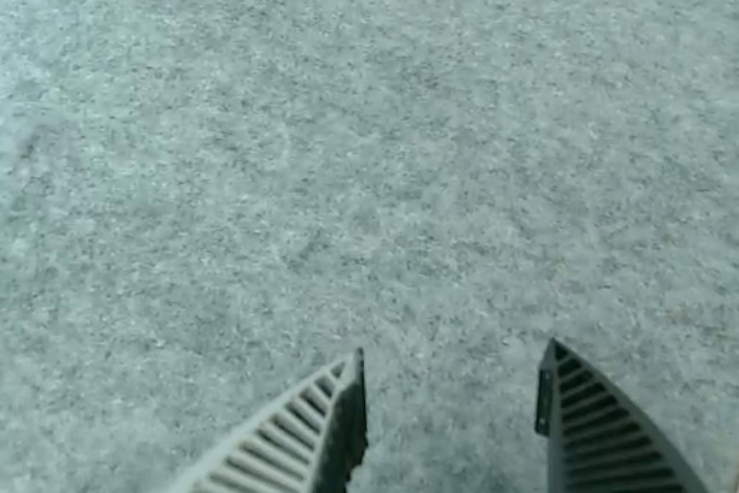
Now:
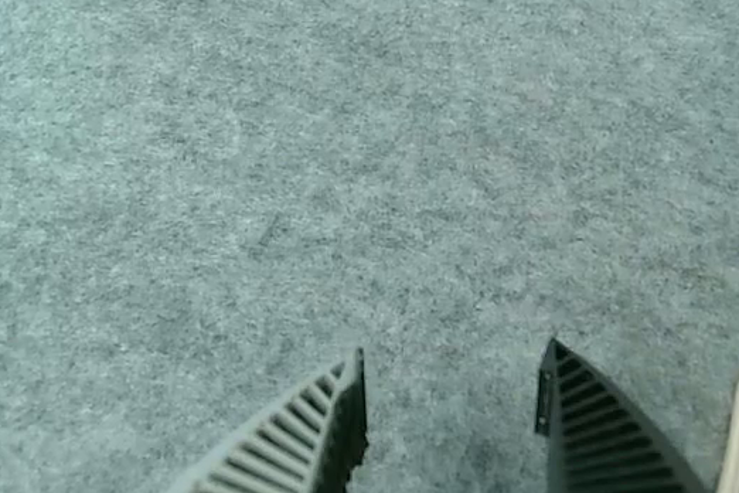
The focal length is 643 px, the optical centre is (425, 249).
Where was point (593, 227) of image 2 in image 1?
[621, 276]
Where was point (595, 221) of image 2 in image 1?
[623, 271]
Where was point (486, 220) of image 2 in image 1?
[519, 258]
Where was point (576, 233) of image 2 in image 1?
[605, 280]
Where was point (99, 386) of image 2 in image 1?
[133, 378]
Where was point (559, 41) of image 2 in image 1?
[603, 92]
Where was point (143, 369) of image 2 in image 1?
[177, 366]
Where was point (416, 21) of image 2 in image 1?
[468, 58]
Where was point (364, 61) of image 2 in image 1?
[415, 91]
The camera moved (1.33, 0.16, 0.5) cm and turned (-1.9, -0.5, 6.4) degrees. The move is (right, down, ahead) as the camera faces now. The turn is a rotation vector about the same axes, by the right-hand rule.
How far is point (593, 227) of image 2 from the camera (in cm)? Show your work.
Match in image 1: (621, 276)
Lens distortion: small
Corrected for the turn = (621, 276) rotated by (1.9, 0.5, -6.4) degrees = (628, 232)
Shift in x = 628 - 593 = 35 px
Pixels from centre = 628 - 425 = 203 px
Depth = (focal length * move right - pixels from centre * move ahead) / shift = (643 * 1.33 - 203 * 0.5) / 35 = (855.19 - 101.5) / 35 = 753.69 / 35 = 21.5 cm
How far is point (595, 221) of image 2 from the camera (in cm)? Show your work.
Match in image 1: (623, 271)
Lens distortion: small
Corrected for the turn = (623, 271) rotated by (1.9, 0.5, -6.4) degrees = (629, 227)
Shift in x = 629 - 595 = 34 px
Pixels from centre = 629 - 425 = 204 px
Depth = (focal length * move right - pixels from centre * move ahead) / shift = (643 * 1.33 - 204 * 0.5) / 34 = (855.19 - 102) / 34 = 753.19 / 34 = 22.2 cm
